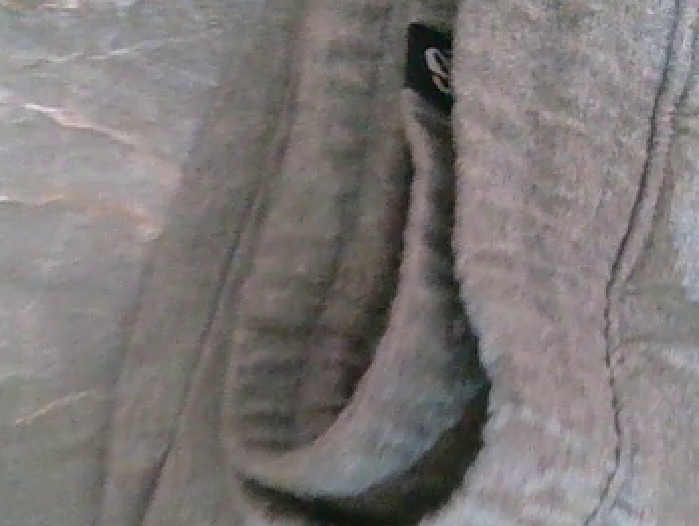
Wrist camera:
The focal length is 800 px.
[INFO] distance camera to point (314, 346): 17.9 cm.
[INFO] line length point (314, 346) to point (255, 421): 2.1 cm.
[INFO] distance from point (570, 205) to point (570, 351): 2.8 cm.
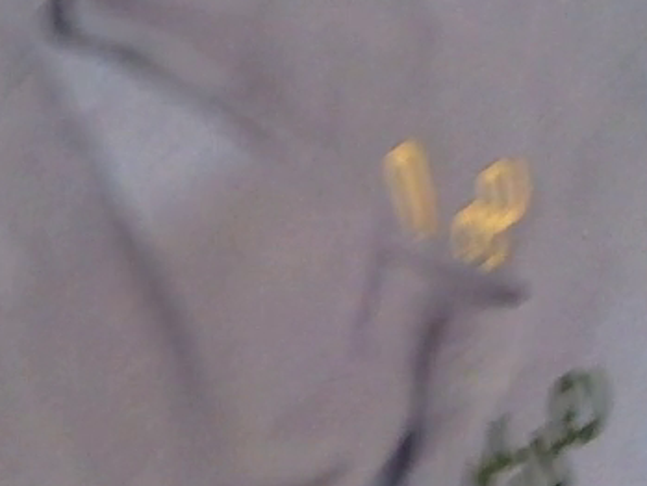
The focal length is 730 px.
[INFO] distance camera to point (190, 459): 19.2 cm.
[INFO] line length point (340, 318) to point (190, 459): 5.6 cm.
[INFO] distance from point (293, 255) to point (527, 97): 7.7 cm.
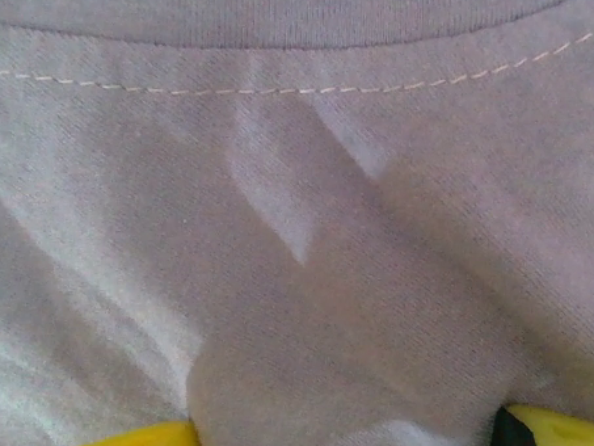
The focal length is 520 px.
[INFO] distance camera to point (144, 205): 8.5 cm.
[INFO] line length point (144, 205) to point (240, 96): 2.3 cm.
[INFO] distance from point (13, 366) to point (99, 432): 1.9 cm.
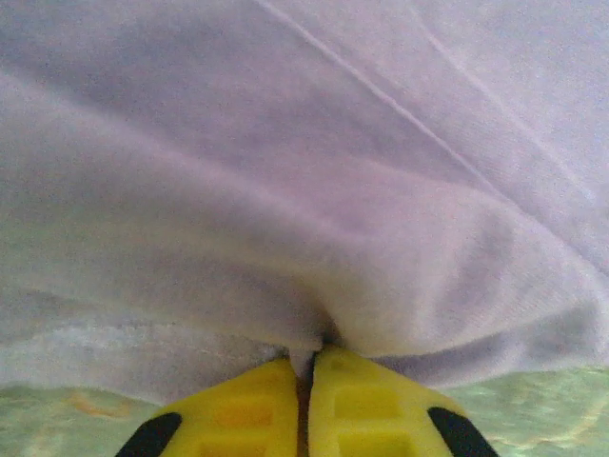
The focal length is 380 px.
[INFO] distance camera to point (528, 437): 11.5 cm.
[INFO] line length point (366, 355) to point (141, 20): 8.6 cm.
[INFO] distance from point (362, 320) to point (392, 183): 3.2 cm.
